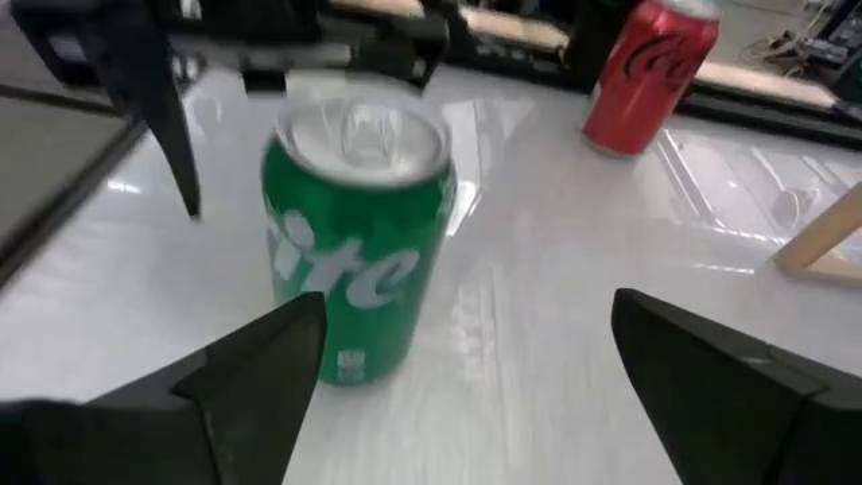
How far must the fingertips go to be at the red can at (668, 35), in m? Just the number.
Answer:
0.307
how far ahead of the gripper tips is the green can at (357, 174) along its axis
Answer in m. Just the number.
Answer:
0.026
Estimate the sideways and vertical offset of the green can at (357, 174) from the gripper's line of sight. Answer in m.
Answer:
left: 0.031 / up: 0.030
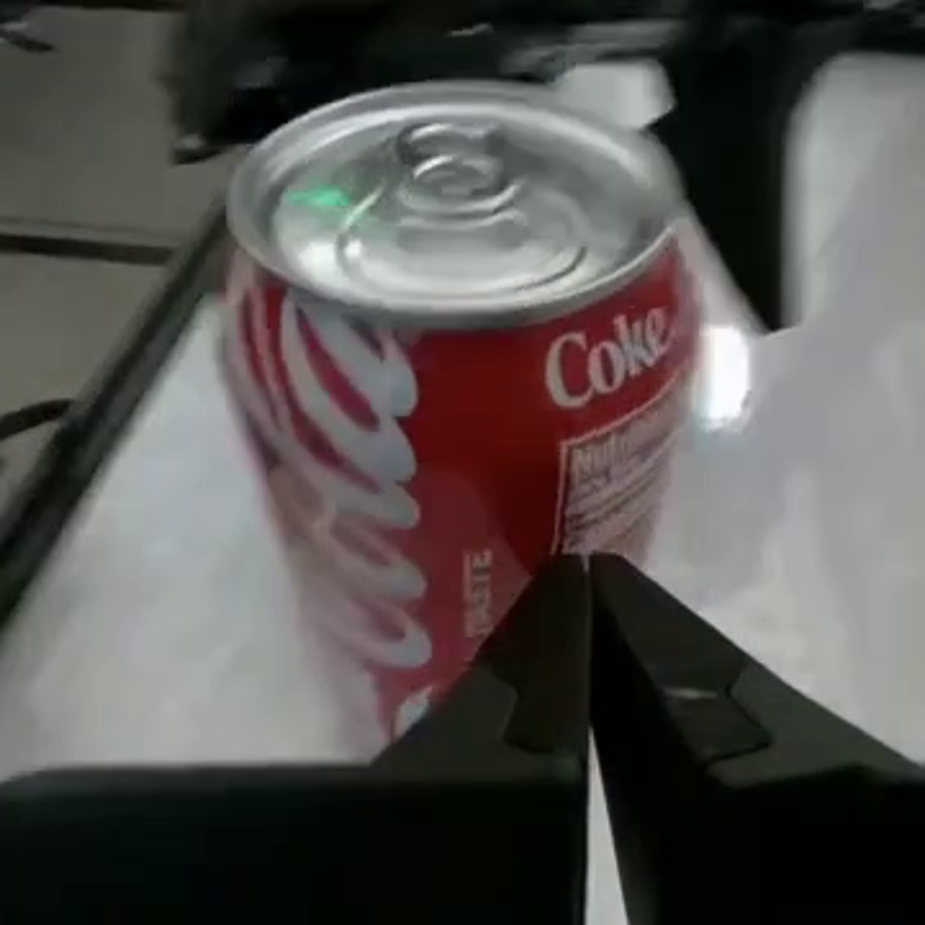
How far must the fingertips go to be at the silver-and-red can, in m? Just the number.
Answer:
0.039
